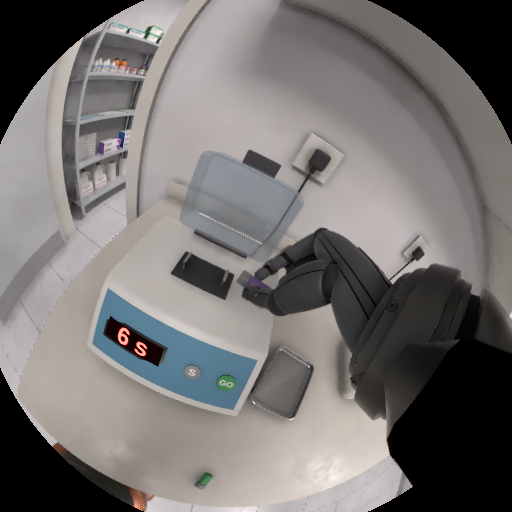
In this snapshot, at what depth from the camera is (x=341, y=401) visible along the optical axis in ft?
0.753

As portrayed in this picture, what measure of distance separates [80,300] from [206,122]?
428 millimetres

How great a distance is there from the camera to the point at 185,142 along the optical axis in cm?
31.9

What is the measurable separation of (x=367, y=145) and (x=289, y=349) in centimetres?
44.7

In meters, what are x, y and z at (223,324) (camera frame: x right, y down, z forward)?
(-0.034, 0.072, 0.165)

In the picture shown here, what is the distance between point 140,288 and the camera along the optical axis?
14.5cm

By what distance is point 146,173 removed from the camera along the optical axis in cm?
38.3

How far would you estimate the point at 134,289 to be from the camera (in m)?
0.141

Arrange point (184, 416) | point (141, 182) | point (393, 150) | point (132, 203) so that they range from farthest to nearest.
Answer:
1. point (132, 203)
2. point (141, 182)
3. point (393, 150)
4. point (184, 416)

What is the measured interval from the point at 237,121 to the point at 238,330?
384 millimetres

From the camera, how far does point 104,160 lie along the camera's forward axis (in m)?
1.191

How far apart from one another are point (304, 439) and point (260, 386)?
0.146 metres

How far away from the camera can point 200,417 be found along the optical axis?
0.146 m

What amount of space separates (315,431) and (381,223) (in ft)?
1.650

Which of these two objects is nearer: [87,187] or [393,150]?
[393,150]

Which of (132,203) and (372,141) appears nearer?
(372,141)

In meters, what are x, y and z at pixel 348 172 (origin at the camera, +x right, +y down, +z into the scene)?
(0.207, -0.187, 0.305)

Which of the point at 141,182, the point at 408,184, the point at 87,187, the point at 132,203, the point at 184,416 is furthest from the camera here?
the point at 87,187

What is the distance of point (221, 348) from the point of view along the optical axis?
151mm

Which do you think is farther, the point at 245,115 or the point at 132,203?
the point at 132,203

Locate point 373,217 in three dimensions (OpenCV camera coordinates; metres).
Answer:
(0.305, -0.100, 0.356)

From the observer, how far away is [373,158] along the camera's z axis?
0.266 m

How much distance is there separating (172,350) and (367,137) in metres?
0.486
